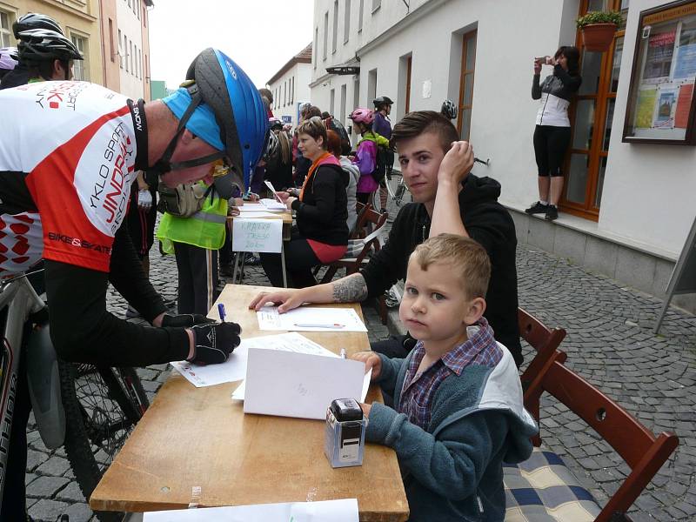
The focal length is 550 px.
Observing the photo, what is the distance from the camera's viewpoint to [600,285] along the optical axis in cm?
527

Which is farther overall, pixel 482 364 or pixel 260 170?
pixel 260 170

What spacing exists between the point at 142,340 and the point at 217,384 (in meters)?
0.26

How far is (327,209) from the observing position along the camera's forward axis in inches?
180

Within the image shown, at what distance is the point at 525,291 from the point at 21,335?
4.36 m

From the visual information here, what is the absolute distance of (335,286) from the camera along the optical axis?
2.48 m

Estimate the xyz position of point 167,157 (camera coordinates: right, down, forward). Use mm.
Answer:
(-504, -290, 1530)

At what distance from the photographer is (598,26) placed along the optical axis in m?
5.56

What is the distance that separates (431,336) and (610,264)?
4694 millimetres

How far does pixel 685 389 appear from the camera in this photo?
10.7ft

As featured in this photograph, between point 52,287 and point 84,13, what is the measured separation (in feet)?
78.3

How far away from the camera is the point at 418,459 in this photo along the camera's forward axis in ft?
4.27

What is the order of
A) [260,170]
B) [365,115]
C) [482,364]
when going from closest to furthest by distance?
[482,364]
[260,170]
[365,115]

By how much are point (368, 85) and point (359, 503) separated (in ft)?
59.3

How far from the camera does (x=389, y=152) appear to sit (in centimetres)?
934

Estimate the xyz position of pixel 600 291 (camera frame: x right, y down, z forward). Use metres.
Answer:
(2.35, 0.28, 5.10)

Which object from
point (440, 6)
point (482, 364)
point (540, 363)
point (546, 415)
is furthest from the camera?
point (440, 6)

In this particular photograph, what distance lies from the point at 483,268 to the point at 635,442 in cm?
60

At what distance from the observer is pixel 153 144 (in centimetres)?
149

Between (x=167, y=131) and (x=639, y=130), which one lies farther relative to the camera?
(x=639, y=130)

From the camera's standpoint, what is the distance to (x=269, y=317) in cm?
220

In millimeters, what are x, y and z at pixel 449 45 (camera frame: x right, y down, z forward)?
(1945, -4133, 10516)
